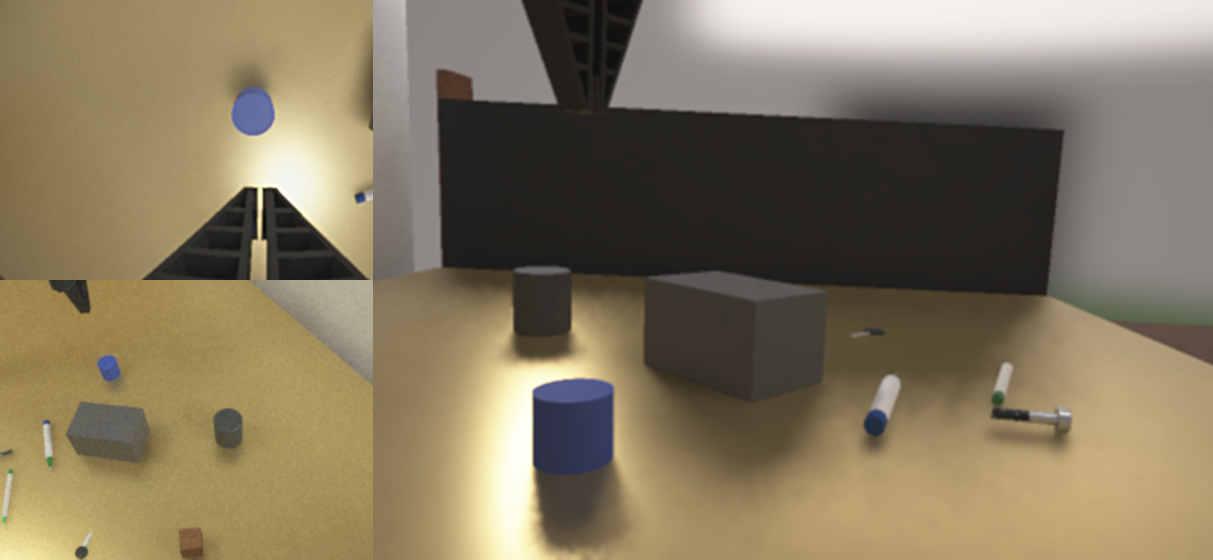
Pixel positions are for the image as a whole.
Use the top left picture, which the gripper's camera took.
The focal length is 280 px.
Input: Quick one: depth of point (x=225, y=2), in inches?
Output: 9.5 inches
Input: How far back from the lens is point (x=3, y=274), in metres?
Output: 0.579 metres
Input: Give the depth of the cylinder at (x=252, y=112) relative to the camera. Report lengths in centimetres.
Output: 23.7 centimetres
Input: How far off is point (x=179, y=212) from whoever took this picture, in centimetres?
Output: 34.0 centimetres
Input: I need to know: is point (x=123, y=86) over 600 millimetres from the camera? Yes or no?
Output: no
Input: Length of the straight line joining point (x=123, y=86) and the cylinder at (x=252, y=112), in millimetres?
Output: 148 millimetres
